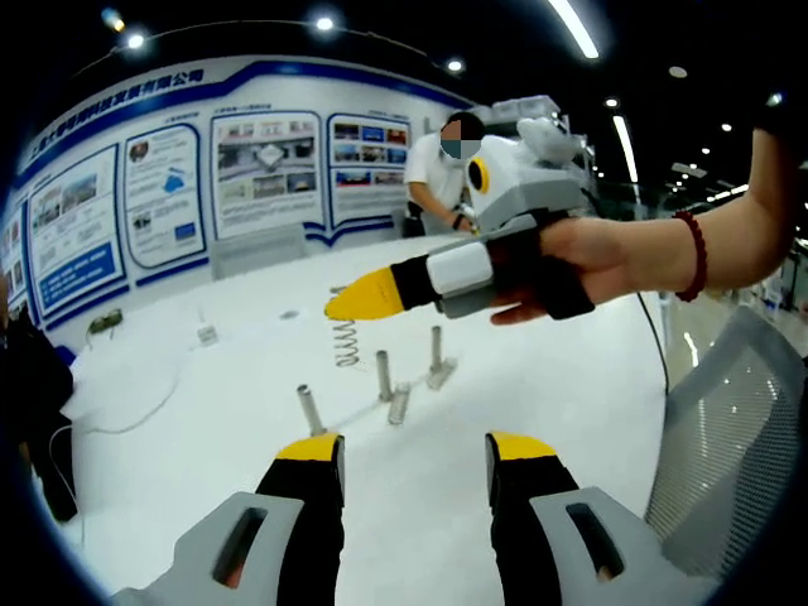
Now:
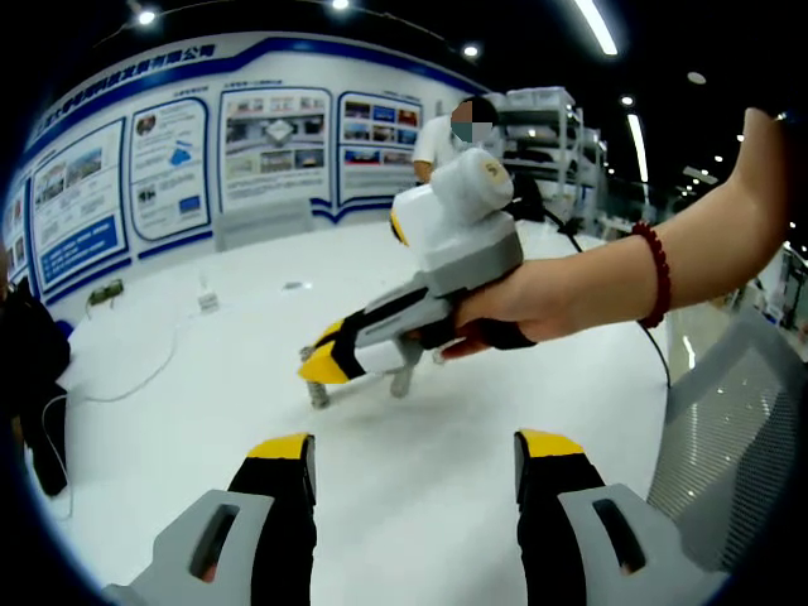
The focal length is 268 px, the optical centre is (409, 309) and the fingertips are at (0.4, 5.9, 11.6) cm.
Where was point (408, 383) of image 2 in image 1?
[404, 410]
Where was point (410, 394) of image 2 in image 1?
[407, 421]
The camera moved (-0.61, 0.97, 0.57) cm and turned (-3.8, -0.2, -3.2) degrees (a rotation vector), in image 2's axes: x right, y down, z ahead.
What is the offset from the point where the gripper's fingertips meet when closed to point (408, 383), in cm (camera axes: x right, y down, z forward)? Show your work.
Same point in image 1: (404, 410)
Lens distortion: small
With the camera's turn undone = (404, 410) rotated by (3.8, 0.2, 3.2) degrees = (400, 390)
Shift in x = 400 - 408 = -8 px, too small to triangulate
Estimated depth ~ 25.7 cm
Right of the camera ~ -0.1 cm
Down from the camera ~ 7.3 cm
From the fingertips = (right, down, depth) - fingertips = (-0.1, 7.3, 25.7) - (0.4, 5.9, 11.6) = (-0.5, 1.4, 14.1) cm
Would the fingertips close on that exact spot? no
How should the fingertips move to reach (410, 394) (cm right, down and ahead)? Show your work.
Same point in image 1: (407, 421)
Lens distortion: small
With the camera's turn undone = (407, 421) rotated by (3.8, 0.2, 3.2) degrees = (402, 400)
Shift in x = 402 - 410 = -8 px, too small to triangulate
Estimated depth ~ 24.6 cm
Right of the camera ~ 0.1 cm
Down from the camera ~ 8.1 cm
From the fingertips = (right, down, depth) - fingertips = (0.1, 8.1, 24.6) - (0.4, 5.9, 11.6) = (-0.3, 2.2, 13.0) cm
Would the fingertips close on that exact spot? no
